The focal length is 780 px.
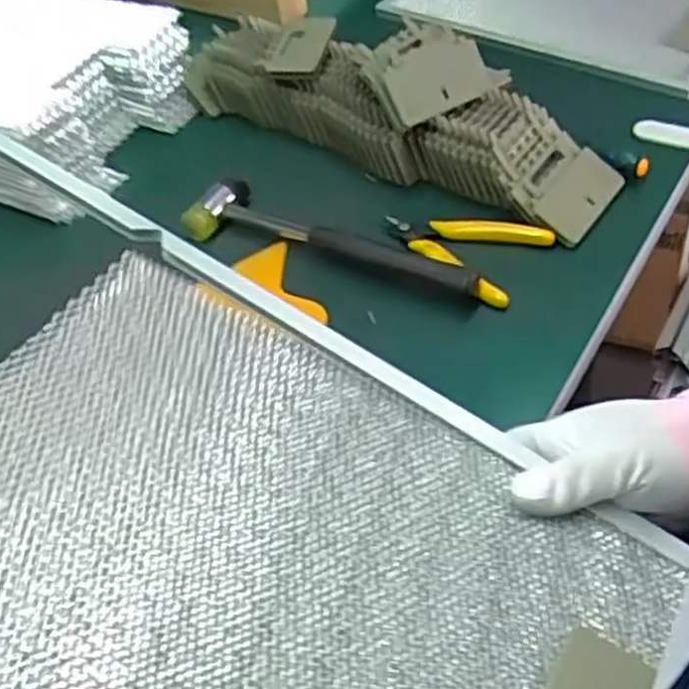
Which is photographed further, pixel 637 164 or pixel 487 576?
pixel 637 164

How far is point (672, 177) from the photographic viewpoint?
594mm

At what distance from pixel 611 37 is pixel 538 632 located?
0.810 m

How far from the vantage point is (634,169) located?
22.98 inches

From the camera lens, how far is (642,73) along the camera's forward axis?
0.695 metres

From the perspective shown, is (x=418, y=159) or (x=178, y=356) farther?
(x=418, y=159)

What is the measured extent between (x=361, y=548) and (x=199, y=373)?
0.122 metres

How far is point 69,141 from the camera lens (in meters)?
0.661

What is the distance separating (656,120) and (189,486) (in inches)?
19.70

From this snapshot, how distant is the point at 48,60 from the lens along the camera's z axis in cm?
79.9

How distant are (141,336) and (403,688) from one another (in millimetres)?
217

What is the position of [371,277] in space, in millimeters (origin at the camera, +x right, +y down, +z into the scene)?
(21, -45, 549)

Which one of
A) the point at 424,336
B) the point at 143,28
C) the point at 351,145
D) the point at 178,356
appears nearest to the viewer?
the point at 178,356

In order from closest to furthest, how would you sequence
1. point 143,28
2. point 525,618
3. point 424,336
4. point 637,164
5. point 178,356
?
point 525,618
point 178,356
point 424,336
point 637,164
point 143,28

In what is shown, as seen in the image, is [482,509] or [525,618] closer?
[525,618]

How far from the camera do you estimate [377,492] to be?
374 millimetres

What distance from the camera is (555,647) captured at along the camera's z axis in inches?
12.50

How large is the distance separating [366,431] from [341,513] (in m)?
0.044

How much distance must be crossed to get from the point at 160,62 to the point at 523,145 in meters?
0.332

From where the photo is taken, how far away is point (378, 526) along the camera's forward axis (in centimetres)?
36.6

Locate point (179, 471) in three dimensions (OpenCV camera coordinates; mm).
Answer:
(-77, 62, 379)

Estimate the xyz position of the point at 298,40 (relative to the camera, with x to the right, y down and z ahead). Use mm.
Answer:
(-35, -253, 687)

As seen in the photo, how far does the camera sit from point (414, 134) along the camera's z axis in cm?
60.2
